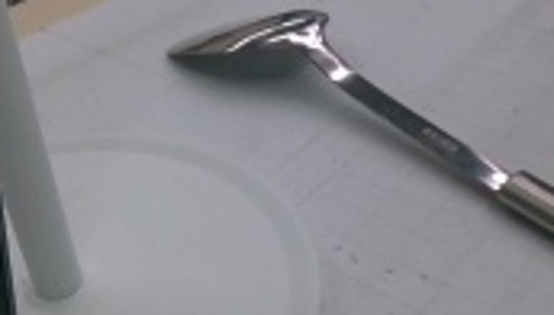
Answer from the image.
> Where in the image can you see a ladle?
(433, 139)
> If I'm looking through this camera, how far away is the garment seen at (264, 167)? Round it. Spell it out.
no garment in this image
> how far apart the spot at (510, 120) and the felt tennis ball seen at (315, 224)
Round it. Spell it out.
not in frame
